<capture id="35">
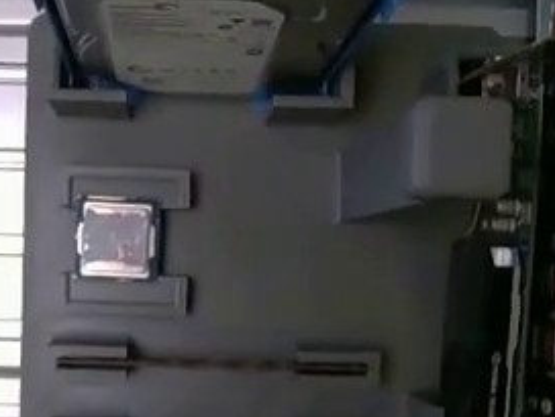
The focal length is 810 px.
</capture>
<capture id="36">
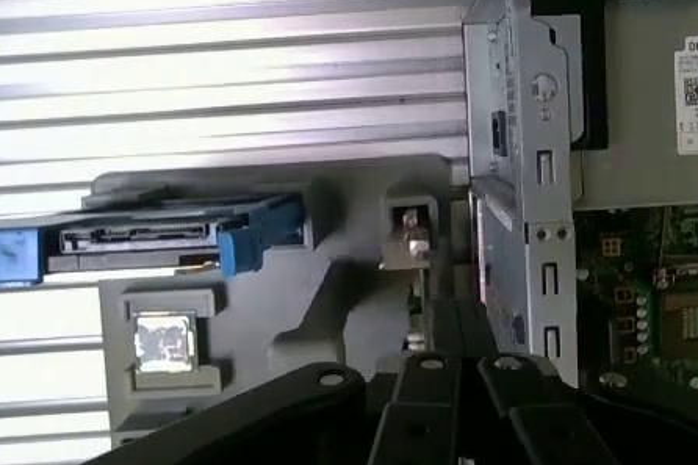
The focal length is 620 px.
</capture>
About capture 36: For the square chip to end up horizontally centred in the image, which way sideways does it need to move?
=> right
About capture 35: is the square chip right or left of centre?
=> left
